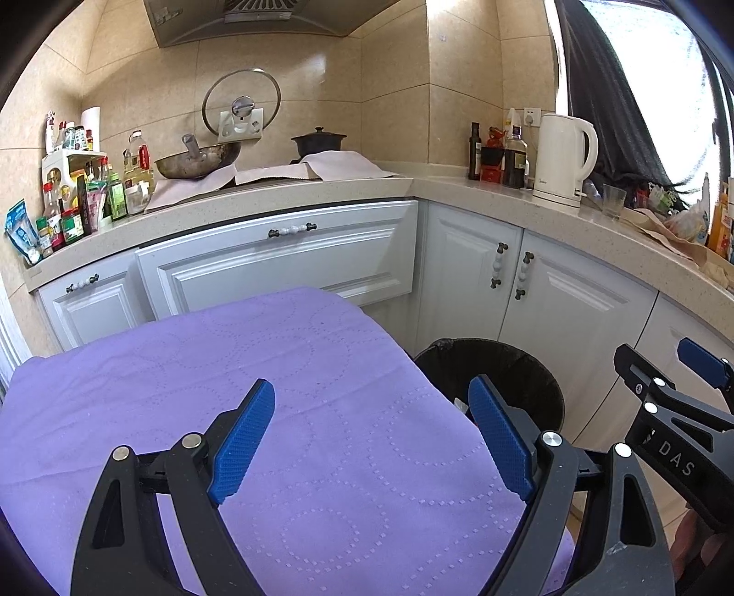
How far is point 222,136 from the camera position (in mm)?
846

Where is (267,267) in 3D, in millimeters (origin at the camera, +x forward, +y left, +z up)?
(655, 254, 99)

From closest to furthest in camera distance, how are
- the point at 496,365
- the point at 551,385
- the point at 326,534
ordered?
the point at 326,534 < the point at 551,385 < the point at 496,365

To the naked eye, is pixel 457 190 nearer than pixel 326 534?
No

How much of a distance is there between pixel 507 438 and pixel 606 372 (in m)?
0.586

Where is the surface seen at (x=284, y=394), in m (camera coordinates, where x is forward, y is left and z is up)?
(0.292, 0.096, -0.095)

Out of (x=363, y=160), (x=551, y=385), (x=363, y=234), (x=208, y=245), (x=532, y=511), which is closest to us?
(x=532, y=511)

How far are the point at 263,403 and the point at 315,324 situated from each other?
31.0 centimetres

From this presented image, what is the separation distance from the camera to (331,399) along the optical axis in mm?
288

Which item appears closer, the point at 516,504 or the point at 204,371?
the point at 516,504

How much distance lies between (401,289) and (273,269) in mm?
428

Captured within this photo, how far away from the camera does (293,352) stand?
1.161ft

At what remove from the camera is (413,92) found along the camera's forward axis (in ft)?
2.651

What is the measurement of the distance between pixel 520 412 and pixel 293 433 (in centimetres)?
22.4

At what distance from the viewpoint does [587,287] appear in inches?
17.58

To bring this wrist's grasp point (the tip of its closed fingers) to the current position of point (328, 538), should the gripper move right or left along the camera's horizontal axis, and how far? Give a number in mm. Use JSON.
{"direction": "left", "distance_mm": 32}

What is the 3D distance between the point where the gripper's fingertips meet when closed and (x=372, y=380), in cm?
18.7

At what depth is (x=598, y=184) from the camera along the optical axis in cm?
65.3

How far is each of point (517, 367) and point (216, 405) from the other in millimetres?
485

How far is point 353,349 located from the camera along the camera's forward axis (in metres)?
0.359

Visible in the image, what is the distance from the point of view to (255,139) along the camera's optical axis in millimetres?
960

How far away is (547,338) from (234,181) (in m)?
0.869

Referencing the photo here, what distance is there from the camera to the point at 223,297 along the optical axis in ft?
2.056

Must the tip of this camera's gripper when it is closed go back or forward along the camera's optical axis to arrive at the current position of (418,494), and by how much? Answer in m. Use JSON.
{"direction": "forward", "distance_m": 0.062}

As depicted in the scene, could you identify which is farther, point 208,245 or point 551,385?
point 208,245

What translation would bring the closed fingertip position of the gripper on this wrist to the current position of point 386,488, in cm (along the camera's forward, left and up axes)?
(6.8, -1.3, -11.5)

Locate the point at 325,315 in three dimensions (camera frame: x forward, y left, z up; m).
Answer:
(0.436, 0.071, -0.011)
